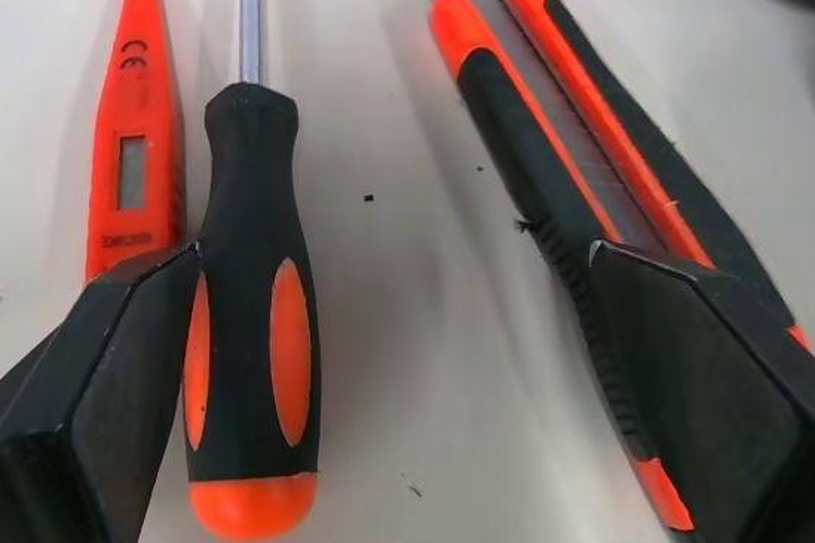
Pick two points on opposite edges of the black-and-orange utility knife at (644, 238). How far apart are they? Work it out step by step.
True span ≈ 3.3 cm
Opposite edges: (561, 278), (719, 204)
Apparent span = √((719 − 561)² + (278 − 204)²) = 174 px
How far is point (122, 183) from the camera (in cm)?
10.8
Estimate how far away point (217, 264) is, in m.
0.10
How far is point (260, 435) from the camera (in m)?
0.09
